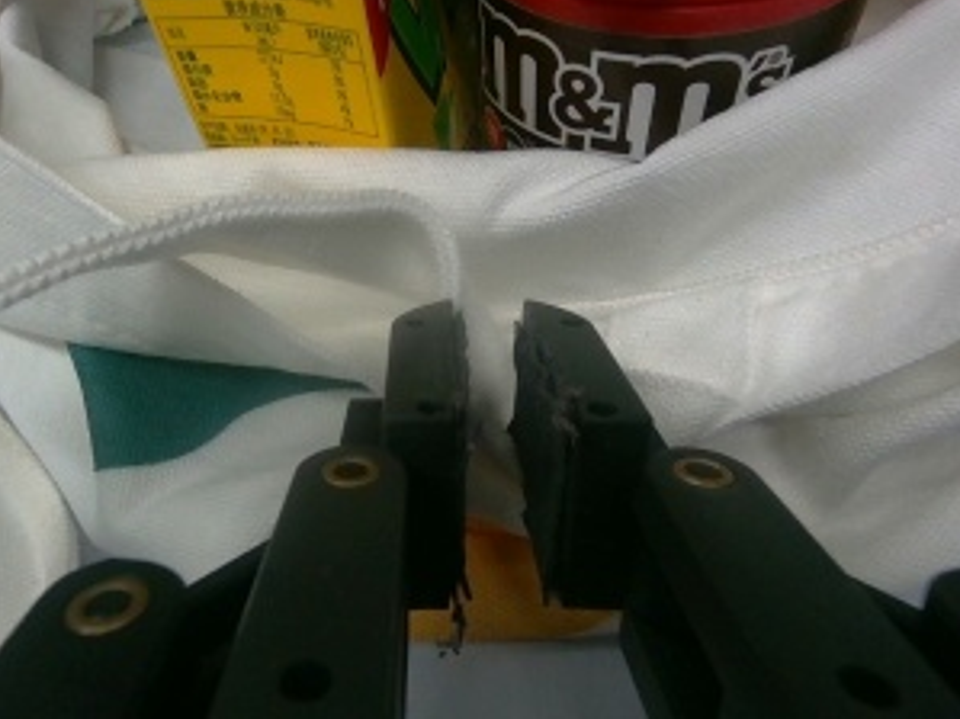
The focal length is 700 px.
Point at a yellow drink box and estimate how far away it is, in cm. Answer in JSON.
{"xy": [300, 30], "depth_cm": 10.7}
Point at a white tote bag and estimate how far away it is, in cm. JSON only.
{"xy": [826, 271], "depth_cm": 8.6}
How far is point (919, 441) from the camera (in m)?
0.084
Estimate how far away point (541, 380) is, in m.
0.085
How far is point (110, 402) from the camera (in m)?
0.117
